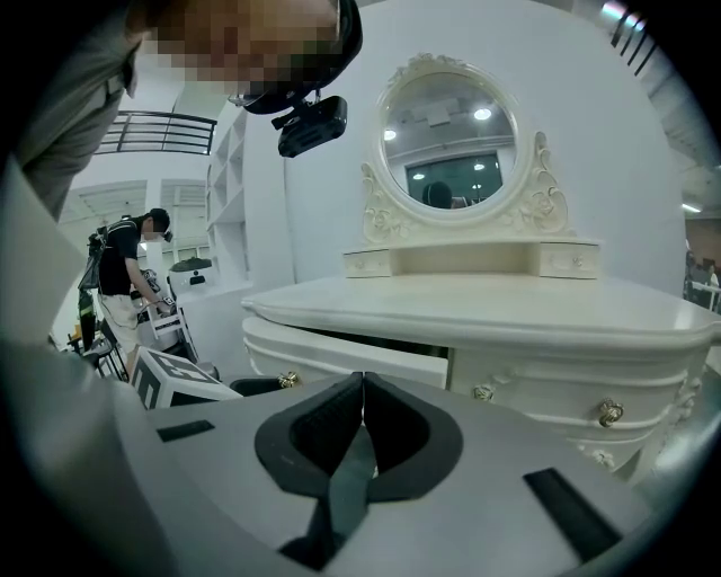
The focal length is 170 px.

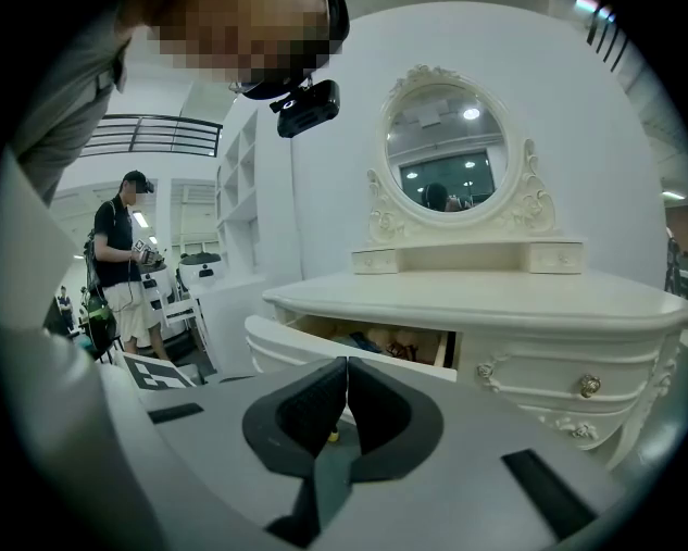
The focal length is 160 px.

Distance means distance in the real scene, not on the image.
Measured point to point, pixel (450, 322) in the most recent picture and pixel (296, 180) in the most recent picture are 1.036 metres apart.
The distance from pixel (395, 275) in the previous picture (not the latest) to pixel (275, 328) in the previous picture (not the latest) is 0.337 metres.
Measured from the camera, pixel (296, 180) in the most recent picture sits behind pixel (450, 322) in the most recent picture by 0.714 metres.
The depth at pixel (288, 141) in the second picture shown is 0.841 metres.
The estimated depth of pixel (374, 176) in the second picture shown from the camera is 0.583 metres.
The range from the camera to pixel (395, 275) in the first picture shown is 0.478 metres.
